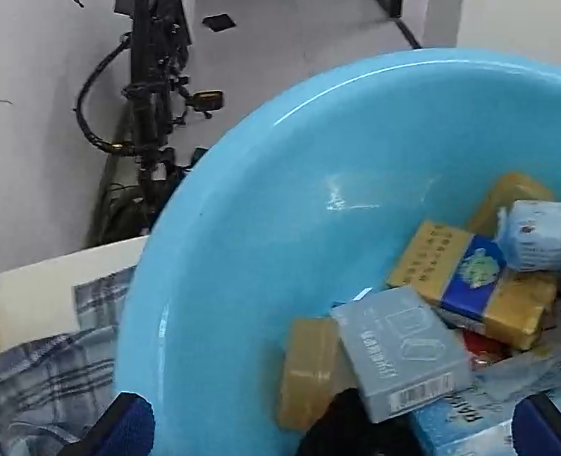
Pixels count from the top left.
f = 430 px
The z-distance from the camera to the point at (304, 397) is 166 mm.
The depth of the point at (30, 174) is 981 mm.
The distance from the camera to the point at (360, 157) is 199 mm.
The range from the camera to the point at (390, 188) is 217 mm.
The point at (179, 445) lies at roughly 114 mm from the camera.
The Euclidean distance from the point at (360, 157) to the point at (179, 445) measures 145 mm.
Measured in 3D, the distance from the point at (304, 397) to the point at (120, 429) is 93 mm.
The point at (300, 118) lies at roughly 176 mm from the camera.
